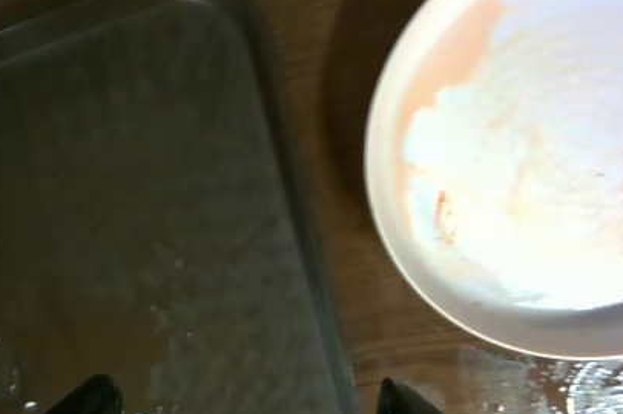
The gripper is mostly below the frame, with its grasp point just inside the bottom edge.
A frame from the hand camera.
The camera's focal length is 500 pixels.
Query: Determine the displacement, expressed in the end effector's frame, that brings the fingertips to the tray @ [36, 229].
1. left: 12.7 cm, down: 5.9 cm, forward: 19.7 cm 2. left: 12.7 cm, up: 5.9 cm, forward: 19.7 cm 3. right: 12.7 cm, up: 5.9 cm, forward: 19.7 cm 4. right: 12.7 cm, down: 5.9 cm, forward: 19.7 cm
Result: 1.
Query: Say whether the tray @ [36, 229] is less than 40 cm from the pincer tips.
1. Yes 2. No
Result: 1.
